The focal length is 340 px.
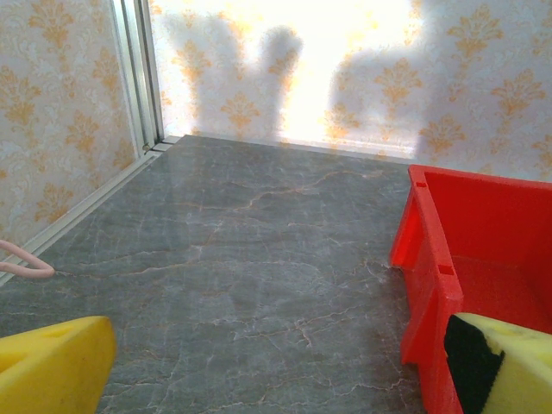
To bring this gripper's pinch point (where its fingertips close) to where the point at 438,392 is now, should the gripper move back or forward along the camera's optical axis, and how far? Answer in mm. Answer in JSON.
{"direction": "forward", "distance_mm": 65}

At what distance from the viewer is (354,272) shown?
0.278 meters

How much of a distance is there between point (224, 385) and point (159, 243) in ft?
0.472

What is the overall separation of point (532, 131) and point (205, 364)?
1.571ft

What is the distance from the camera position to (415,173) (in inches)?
10.09

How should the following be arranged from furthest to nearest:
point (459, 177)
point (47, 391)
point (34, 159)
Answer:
1. point (34, 159)
2. point (459, 177)
3. point (47, 391)

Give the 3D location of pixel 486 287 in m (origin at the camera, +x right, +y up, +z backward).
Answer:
(0.169, -0.063, -0.265)

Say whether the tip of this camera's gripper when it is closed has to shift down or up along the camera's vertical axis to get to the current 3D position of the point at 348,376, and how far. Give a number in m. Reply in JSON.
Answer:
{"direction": "down", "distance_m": 0.066}

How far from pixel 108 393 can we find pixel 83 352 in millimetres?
133

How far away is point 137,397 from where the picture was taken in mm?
187

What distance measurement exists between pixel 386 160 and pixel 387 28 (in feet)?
0.545

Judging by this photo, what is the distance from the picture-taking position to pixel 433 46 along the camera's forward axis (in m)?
0.410

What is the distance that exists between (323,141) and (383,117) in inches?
3.51

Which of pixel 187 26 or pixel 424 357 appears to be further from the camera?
pixel 187 26

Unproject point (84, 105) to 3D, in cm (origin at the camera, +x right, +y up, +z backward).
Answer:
(-23.0, 12.6, -41.4)

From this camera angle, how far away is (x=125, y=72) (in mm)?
470

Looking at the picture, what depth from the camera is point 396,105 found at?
452 mm

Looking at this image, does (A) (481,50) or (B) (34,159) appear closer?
(B) (34,159)

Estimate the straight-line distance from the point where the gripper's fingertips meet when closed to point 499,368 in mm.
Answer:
52

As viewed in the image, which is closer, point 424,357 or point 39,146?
point 424,357

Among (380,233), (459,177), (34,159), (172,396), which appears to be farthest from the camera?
(34,159)

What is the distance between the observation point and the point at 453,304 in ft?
0.510

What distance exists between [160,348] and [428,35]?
438 millimetres

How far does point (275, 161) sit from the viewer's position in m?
0.444

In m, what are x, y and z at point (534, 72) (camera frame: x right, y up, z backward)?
(0.313, 0.161, -0.401)

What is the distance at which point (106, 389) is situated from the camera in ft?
0.622

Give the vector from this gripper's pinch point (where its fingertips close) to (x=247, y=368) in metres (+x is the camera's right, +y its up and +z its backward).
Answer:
(-0.016, -0.062, -0.110)
